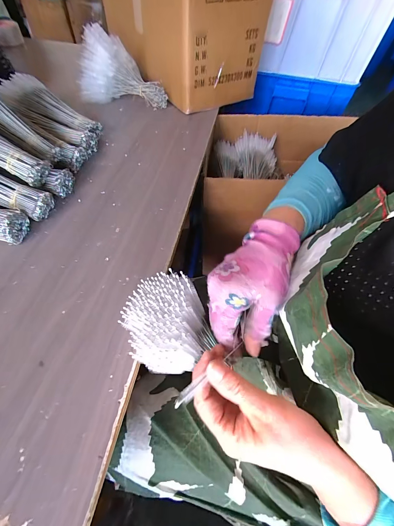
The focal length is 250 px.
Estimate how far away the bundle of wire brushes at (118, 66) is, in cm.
66.2
